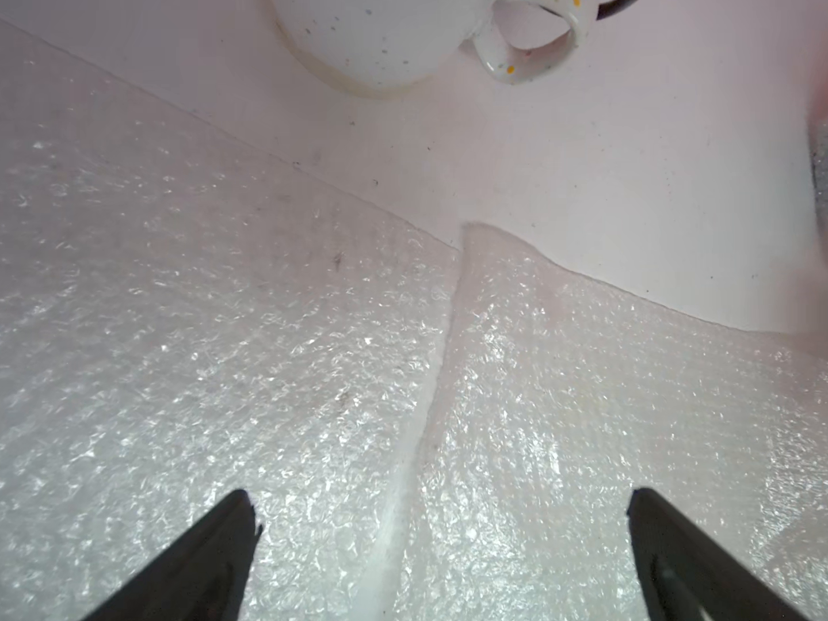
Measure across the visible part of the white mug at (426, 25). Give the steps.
Physical span ≈ 11.4 cm
Endpoints: (278, 25), (591, 25)
Span in the image = 591 − 278 = 313 px
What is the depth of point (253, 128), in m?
0.17
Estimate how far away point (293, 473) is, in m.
0.17
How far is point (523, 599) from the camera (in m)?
0.23
